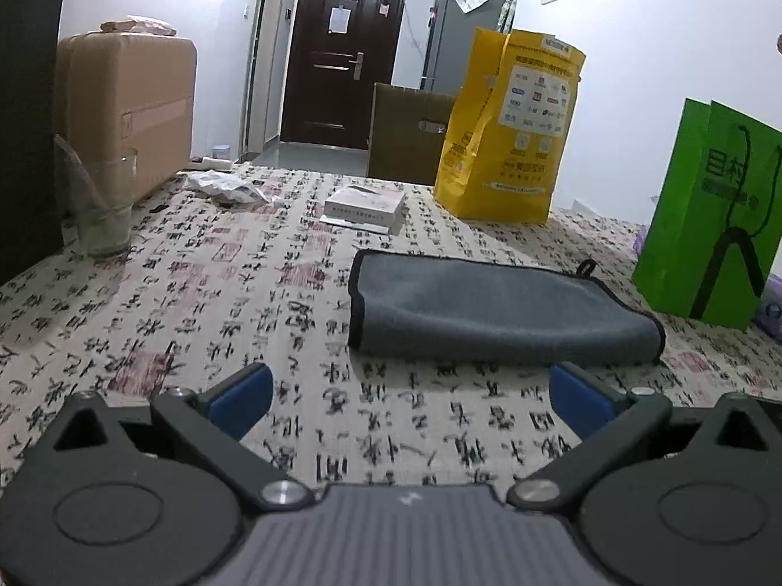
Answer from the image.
Q1. Does the yellow bag at [512, 112] fit in 12cm of space side to side?
[1] No
[2] Yes
A1. 1

Q2. Check which of the yellow bag at [512, 112] and the green paper bag at [732, 175] is farther from the camera.
[1] the green paper bag
[2] the yellow bag
A2. 2

